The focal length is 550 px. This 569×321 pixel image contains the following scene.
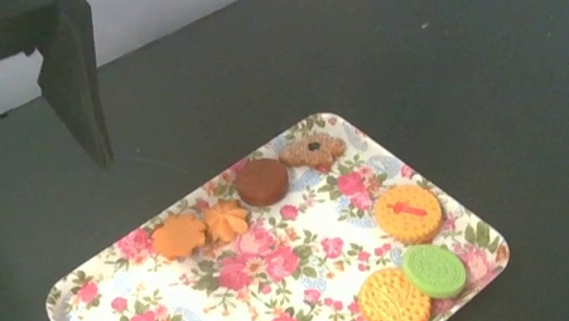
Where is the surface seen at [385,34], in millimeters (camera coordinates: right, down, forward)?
(105, -133, 592)

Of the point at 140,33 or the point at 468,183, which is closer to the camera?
the point at 468,183

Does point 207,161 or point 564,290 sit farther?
point 207,161

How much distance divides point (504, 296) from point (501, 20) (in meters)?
0.317

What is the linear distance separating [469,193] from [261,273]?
17.6 centimetres

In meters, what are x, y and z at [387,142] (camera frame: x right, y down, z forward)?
(0.089, -0.015, 0.488)

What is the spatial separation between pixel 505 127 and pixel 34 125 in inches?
18.64

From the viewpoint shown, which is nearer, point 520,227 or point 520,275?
point 520,275

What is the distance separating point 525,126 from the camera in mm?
479

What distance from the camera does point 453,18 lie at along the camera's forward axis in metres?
0.595

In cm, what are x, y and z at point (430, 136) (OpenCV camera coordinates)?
(12.6, -2.0, 48.7)

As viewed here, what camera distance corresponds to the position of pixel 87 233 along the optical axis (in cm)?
46.9

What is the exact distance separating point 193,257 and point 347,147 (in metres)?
0.165

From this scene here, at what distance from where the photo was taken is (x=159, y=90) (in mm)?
591

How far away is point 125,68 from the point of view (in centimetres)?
62.8

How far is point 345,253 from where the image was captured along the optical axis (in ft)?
1.364

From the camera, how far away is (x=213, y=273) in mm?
419

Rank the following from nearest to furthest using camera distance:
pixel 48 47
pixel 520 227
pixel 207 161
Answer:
pixel 48 47, pixel 520 227, pixel 207 161

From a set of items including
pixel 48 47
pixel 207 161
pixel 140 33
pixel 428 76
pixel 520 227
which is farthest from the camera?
pixel 140 33

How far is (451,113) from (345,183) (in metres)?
0.121

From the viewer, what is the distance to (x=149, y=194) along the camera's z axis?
0.489 meters

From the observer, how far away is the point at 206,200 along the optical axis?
46.5cm

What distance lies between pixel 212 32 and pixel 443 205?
357 mm
